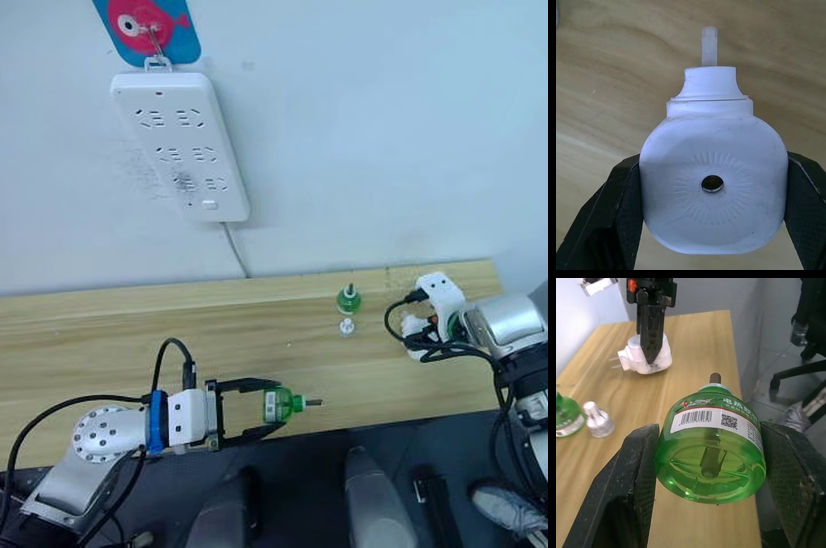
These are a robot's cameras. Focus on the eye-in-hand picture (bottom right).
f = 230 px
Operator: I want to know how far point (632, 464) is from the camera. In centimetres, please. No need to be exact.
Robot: 7 cm.
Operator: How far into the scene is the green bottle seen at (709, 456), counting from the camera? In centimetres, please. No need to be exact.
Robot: It's 8 cm away.
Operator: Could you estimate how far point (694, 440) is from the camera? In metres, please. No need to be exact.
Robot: It's 0.08 m away.
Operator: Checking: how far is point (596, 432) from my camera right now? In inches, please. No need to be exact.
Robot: Close to 11 in.
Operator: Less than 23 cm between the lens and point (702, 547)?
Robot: Yes
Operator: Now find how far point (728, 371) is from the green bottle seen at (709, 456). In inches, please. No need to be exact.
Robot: It comes to 10 in.
